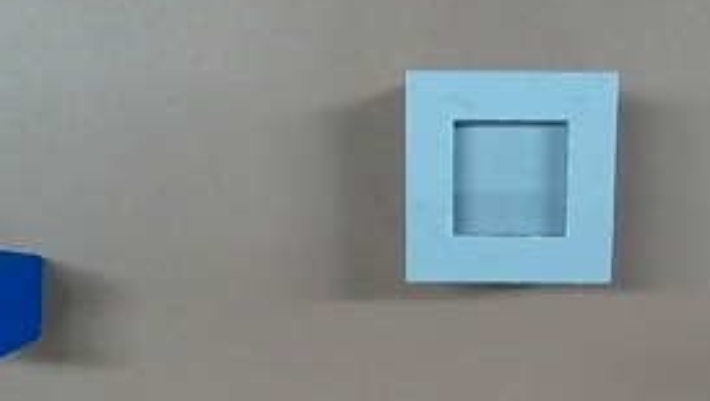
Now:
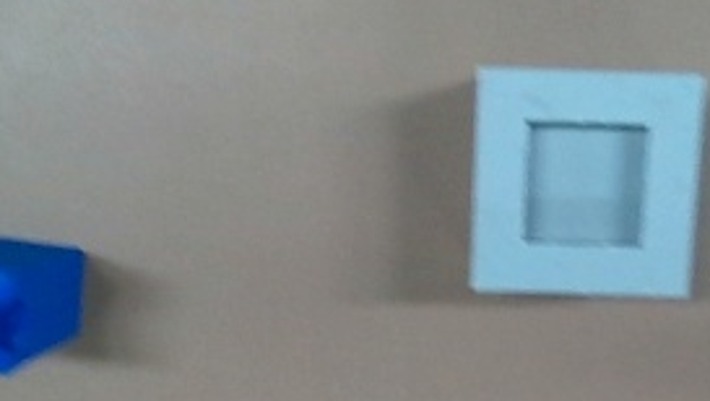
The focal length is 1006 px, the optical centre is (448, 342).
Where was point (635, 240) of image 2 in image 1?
[560, 231]
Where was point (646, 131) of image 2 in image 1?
[566, 127]
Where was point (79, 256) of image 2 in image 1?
[39, 262]
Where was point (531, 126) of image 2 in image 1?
[458, 125]
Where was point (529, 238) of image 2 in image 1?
[459, 231]
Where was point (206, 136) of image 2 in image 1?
[157, 145]
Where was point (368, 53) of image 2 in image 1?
[308, 62]
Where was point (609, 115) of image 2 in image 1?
[531, 113]
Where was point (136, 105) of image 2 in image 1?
[89, 117]
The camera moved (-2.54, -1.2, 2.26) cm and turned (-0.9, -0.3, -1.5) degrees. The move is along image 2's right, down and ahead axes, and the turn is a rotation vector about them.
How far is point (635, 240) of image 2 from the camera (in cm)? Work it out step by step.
Match in image 1: (560, 231)
Lens distortion: small
Corrected for the turn = (560, 231) rotated by (0.9, 0.3, 1.5) degrees = (569, 218)
Shift in x = 569 - 635 = -66 px
Pixels from centre = 569 - 448 = 121 px
Depth = (focal length × move right - pixels from centre × move ahead) / shift = (1006 × (-2.54) - 121 × 2.26) / (-66) = (-2555.24 - 273.46) / (-66) = -2828.7 / (-66) = 42.9 cm
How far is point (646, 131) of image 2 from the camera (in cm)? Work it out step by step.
Match in image 1: (566, 127)
Lens distortion: small
Corrected for the turn = (566, 127) rotated by (0.9, 0.3, 1.5) degrees = (578, 114)
Shift in x = 578 - 646 = -68 px
Pixels from centre = 578 - 448 = 130 px
Depth = (focal length × move right - pixels from centre × move ahead) / shift = (1006 × (-2.54) - 130 × 2.26) / (-68) = (-2555.24 - 293.8) / (-68) = -2849.04 / (-68) = 41.9 cm
